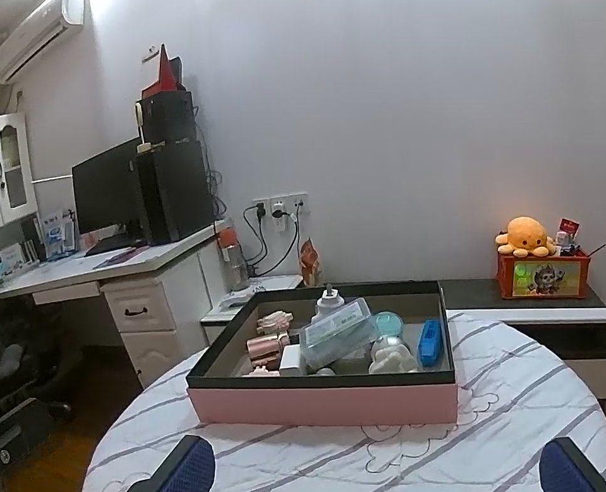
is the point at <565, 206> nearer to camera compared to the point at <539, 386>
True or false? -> False.
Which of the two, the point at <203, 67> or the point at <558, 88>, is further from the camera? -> point at <203, 67>
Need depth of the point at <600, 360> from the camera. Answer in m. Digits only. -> 0.99
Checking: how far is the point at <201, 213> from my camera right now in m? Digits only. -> 1.59
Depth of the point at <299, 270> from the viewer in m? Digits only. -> 1.68
